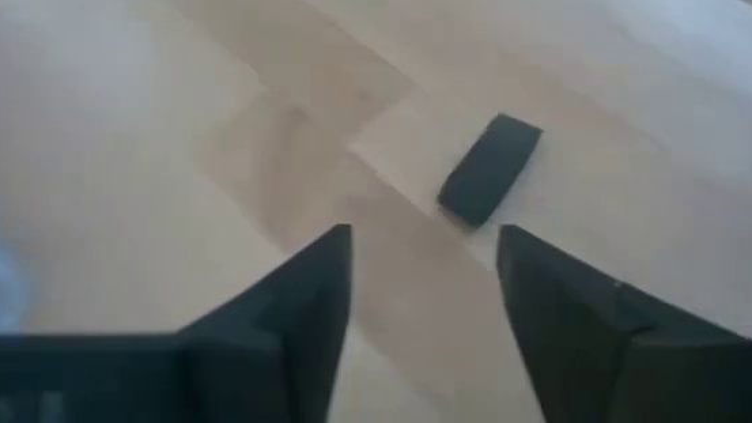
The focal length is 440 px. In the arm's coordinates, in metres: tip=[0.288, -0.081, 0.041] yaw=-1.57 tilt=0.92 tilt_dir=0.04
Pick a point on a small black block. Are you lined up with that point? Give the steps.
Small black block: pixel (484, 176)
Spot straight below the gripper: (423, 310)
Gap right in the image: about 0.024 m
Gap up in the image: about 0.046 m
Image right, in the arm's axes = (cos(yaw), sin(yaw)) = (cos(-1.57), sin(-1.57)) = (0.001, -1.000)
Image up, in the arm's axes = (-sin(yaw), cos(yaw)) = (1.000, 0.001)
Move = gap right * image right + gap up * image up = 0.024 * (0.001, -1.000) + 0.046 * (1.000, 0.001) = (0.046, -0.024) m
Goal = tip + move = (0.288, -0.081) + (0.046, -0.024) = (0.334, -0.105) m
Distance to move = sqrt(0.046^2 + (-0.024)^2) = 0.052 m
Lined up (within 0.02 m)? 0.052 >= 0.02, so no
